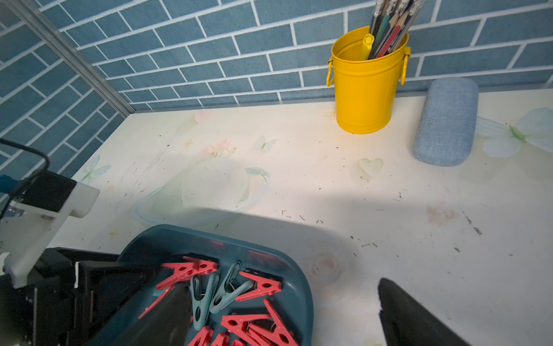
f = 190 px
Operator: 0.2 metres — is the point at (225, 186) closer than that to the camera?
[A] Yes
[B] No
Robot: [B]
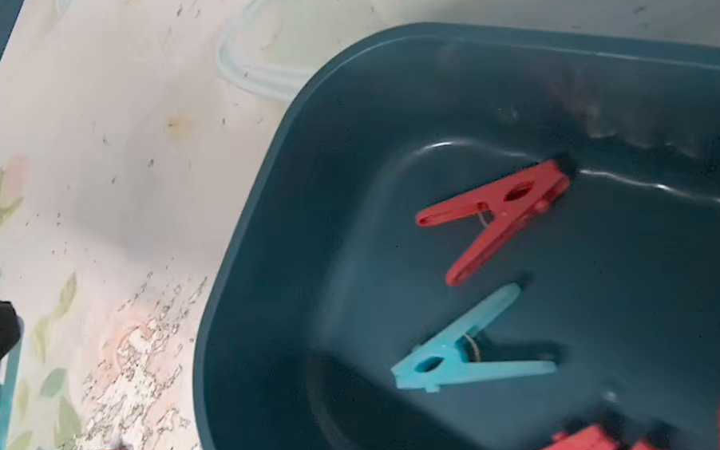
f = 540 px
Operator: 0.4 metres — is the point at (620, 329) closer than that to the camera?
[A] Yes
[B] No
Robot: [A]
